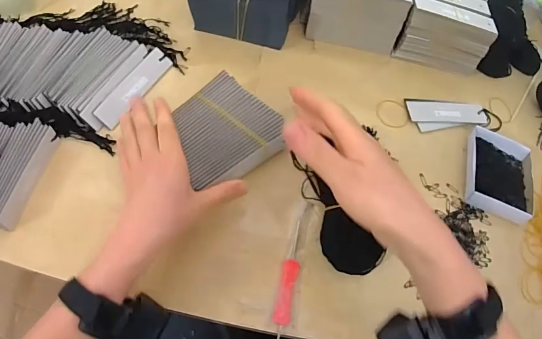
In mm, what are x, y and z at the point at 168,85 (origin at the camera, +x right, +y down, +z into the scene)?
(-127, -108, 493)

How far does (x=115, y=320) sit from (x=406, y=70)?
1.607 ft

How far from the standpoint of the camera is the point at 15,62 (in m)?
0.454

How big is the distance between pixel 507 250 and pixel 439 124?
7.31 inches

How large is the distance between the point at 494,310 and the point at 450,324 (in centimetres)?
3.5

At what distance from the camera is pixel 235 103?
44.0 cm

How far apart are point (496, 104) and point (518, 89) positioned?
0.252ft

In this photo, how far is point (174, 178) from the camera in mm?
358

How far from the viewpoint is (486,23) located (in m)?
0.478

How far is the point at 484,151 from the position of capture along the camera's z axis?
1.591 ft

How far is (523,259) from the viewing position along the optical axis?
1.424 feet

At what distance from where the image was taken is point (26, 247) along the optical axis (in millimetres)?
372

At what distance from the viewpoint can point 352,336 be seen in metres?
0.374

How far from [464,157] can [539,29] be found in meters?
0.432

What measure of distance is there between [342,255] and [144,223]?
194 mm

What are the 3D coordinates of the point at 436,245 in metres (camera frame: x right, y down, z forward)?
(0.115, 0.049, 0.258)

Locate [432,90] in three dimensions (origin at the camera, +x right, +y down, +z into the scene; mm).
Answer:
(229, -113, 533)

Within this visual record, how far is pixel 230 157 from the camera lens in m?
0.408
